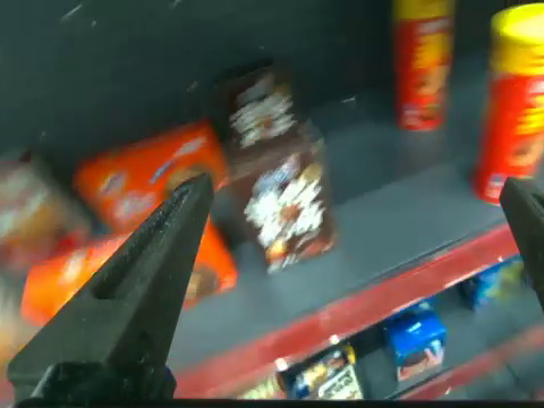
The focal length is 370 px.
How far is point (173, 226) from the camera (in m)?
0.10
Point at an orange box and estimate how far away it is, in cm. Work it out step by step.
Pixel: (127, 180)
Endpoints: (90, 205), (218, 141)
Apparent size = √((218 - 90)² + (205 - 141)²) = 143 px
Physical size ≈ 18.9 cm
Distance from the camera = focal length · physical size / apparent size = 370 · 18.9 / 143 = 48.9 cm
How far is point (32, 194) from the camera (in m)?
0.45
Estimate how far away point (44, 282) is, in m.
0.34
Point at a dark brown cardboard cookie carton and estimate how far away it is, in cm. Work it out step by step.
Pixel: (280, 192)
Endpoints: (243, 221), (328, 189)
Apparent size = √((328 - 243)² + (221 - 189)²) = 91 px
Physical size ≈ 8.9 cm
Distance from the camera = focal length · physical size / apparent size = 370 · 8.9 / 91 = 36.2 cm
